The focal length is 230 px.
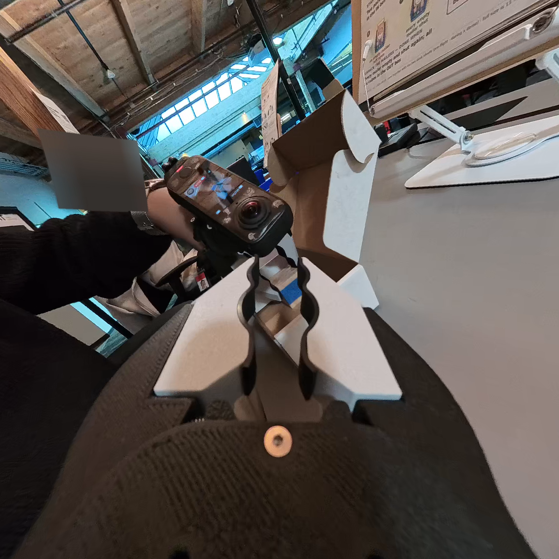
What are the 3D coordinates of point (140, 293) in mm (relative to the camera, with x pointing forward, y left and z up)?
(1112, 661, -66)

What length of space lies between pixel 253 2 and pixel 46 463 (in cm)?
208.1

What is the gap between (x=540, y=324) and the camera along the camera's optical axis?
0.15 metres

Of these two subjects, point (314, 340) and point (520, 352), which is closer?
point (314, 340)

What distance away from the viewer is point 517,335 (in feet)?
0.51

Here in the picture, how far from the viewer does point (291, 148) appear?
0.931 ft

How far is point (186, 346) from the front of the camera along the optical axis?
76 mm

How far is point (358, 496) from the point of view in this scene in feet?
0.14

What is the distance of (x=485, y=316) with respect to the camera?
17.6cm

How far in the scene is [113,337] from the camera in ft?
10.88

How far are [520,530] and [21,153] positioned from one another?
6446 mm

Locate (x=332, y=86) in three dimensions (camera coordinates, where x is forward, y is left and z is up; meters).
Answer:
(2.429, -0.544, 2.004)

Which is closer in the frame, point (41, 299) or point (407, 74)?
point (407, 74)

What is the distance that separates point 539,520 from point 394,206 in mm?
377

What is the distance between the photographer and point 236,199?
0.529 ft

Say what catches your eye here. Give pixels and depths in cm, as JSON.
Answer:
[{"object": "white monitor stand", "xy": [484, 157], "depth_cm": 33.6}, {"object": "smooth grey counter", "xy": [453, 302], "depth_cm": 19.9}]

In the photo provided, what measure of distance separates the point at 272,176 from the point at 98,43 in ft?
17.66

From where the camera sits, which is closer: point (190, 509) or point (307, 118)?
point (190, 509)
